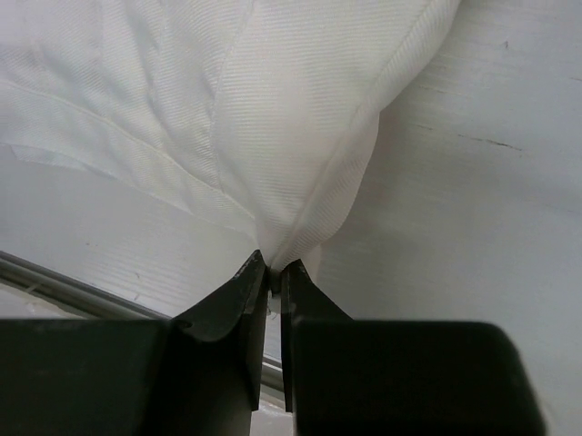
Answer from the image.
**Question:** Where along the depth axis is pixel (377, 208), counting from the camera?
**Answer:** 159 millimeters

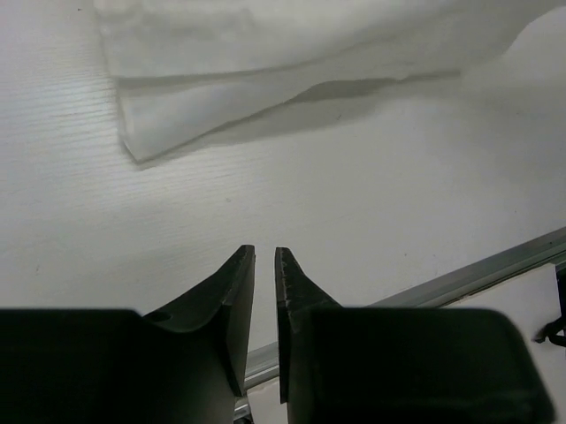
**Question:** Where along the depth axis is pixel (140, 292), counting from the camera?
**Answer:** 264 millimeters

